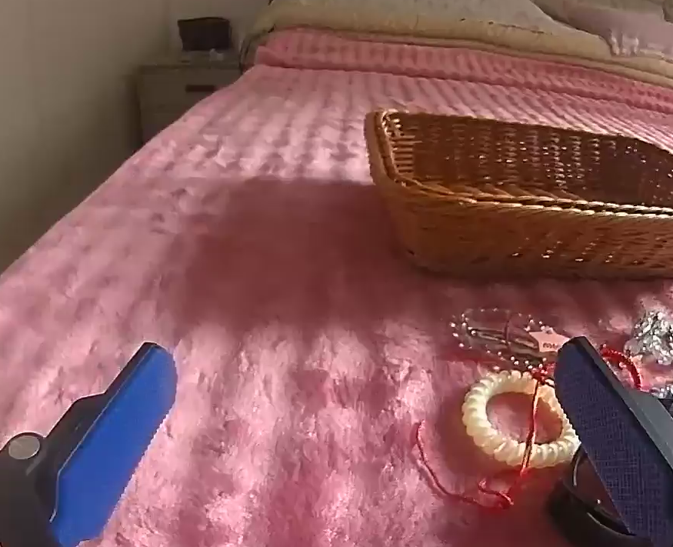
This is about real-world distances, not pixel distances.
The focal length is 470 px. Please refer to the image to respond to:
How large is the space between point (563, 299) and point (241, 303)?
18.9 centimetres

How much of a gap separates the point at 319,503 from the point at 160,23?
1.983m

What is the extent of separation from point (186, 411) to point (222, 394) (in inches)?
0.72

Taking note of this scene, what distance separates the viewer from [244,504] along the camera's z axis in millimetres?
154

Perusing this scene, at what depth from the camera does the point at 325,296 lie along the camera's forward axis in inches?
10.32

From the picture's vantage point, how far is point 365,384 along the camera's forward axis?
0.683ft

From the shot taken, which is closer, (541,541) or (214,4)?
(541,541)

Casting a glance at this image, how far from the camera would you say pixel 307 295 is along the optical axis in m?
0.261

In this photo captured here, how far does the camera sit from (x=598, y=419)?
83 millimetres

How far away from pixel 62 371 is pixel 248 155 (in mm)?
299

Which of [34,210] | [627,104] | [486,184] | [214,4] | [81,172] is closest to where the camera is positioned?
[486,184]

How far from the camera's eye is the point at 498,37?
105.3 cm

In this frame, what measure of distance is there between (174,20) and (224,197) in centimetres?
178.7

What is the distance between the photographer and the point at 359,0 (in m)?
1.072

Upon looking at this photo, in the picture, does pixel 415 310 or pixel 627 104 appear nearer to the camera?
pixel 415 310

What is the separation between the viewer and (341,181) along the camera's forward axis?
1.299 feet

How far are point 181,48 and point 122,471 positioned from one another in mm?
2037

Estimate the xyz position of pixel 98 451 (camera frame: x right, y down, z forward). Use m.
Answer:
(-0.044, 0.034, 0.075)

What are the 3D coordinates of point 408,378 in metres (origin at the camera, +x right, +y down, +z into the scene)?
(0.032, 0.049, 0.212)

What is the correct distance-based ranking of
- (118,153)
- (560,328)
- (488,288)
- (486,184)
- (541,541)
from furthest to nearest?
(118,153), (486,184), (488,288), (560,328), (541,541)

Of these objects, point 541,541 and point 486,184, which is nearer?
point 541,541

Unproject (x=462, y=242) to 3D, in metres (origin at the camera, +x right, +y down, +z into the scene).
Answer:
(0.069, -0.016, 0.254)

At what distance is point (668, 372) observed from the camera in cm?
20.8
